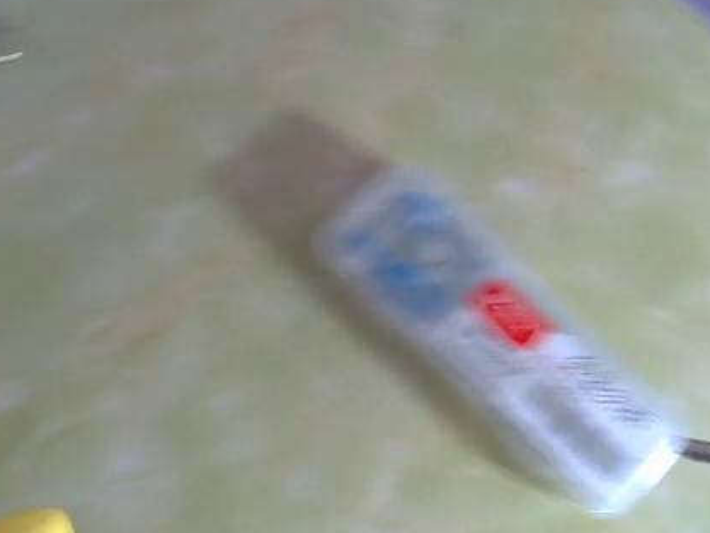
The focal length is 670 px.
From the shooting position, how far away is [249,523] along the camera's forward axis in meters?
0.209

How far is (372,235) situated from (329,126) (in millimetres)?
46

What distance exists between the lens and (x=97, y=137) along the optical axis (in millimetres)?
232

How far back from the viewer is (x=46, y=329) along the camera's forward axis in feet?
0.721

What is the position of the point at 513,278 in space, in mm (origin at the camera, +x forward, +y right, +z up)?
(207, 50, -4)

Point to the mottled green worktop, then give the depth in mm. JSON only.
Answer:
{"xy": [101, 293], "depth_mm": 222}

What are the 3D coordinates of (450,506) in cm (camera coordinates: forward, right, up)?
(21.0, 3.1, -7.7)

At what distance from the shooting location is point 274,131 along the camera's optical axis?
9.19 inches

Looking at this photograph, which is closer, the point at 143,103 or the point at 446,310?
the point at 446,310

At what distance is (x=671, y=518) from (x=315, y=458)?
119 mm

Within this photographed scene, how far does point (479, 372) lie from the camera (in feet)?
0.666

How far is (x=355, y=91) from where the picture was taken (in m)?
0.237

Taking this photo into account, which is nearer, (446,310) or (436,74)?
(446,310)

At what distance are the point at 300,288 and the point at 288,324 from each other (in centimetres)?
1.3

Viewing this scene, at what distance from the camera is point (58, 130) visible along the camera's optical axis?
0.233 m

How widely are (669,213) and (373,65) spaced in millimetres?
118

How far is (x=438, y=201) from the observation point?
8.37 inches
